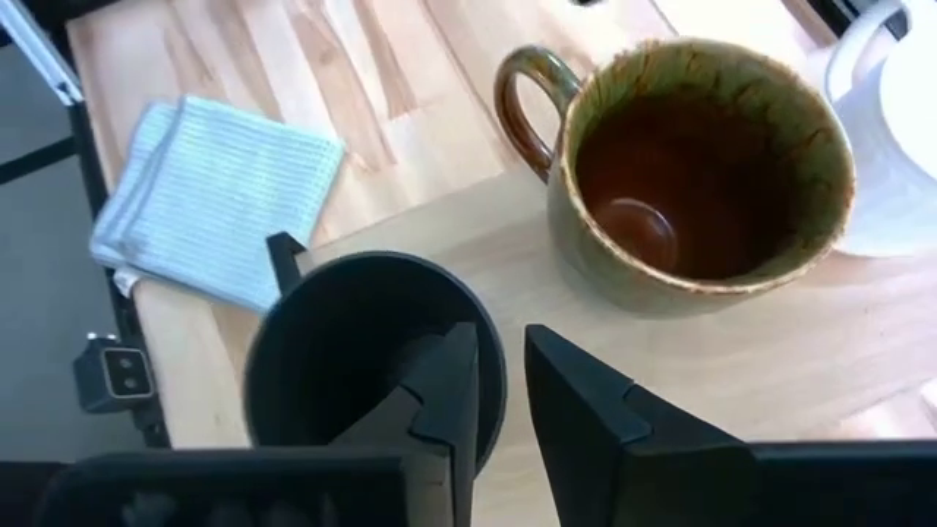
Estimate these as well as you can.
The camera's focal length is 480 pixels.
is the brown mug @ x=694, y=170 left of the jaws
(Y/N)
N
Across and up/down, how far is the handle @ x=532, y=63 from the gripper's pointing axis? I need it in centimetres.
right: 1.7 centimetres; up: 6.4 centimetres
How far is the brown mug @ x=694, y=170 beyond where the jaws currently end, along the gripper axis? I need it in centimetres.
about 13.8 centimetres
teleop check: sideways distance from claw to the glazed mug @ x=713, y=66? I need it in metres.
right: 0.085 metres
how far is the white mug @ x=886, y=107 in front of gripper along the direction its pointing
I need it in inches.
about 4.4 inches
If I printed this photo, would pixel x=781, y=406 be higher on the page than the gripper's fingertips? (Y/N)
N
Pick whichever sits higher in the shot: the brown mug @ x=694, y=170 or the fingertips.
the brown mug @ x=694, y=170
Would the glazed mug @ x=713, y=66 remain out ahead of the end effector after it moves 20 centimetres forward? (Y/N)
N
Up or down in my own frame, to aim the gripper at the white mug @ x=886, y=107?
up
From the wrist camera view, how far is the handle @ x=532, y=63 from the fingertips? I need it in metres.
about 0.138 metres
